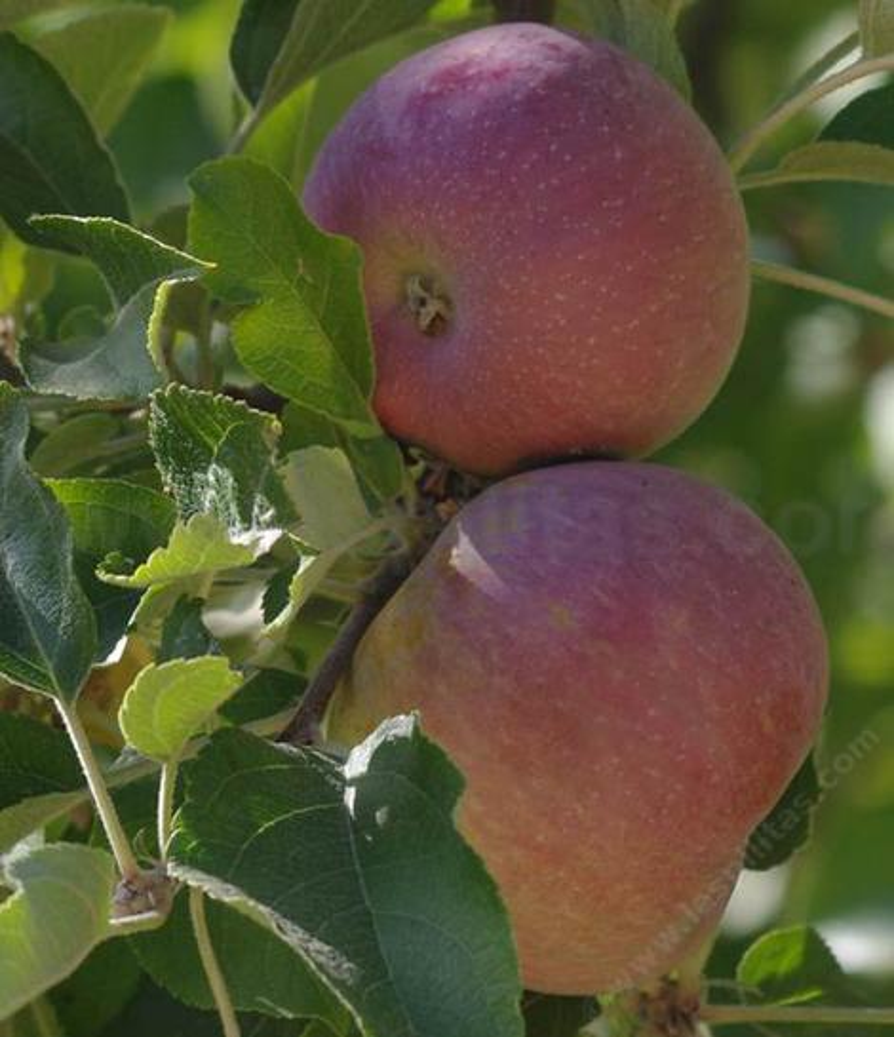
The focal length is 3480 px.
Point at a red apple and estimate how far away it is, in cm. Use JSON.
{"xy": [602, 704], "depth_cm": 50.2}
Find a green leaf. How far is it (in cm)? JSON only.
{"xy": [286, 290], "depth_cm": 52.2}
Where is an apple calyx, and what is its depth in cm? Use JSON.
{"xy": [428, 305], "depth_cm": 53.3}
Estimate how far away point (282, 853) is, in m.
0.47
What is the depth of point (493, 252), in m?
0.52
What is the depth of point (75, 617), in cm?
49.4
